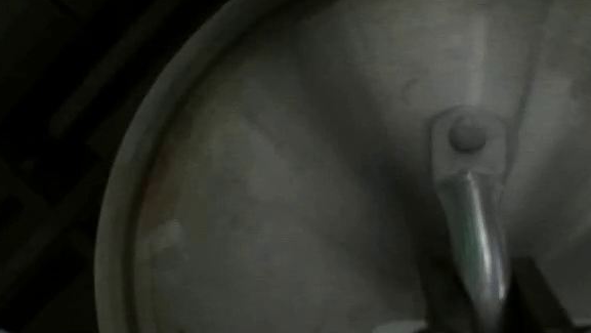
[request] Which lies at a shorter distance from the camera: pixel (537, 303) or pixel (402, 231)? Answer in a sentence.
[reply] It looks like pixel (537, 303) is nearer.
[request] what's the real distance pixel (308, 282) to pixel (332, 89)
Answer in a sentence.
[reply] It comes to 5.0 cm.
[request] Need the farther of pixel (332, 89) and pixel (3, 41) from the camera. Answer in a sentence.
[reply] Pixel (3, 41) is more distant.
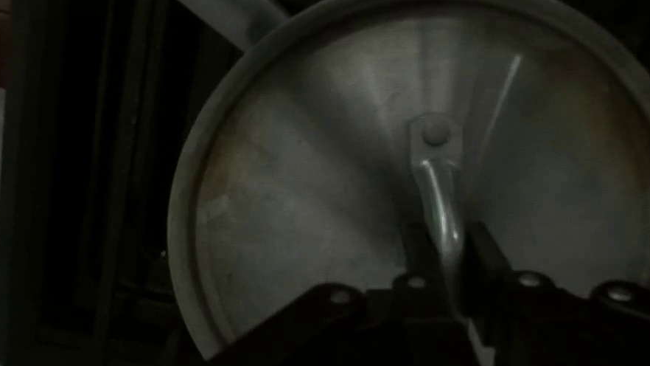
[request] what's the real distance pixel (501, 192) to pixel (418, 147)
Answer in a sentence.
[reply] It comes to 3.3 cm.
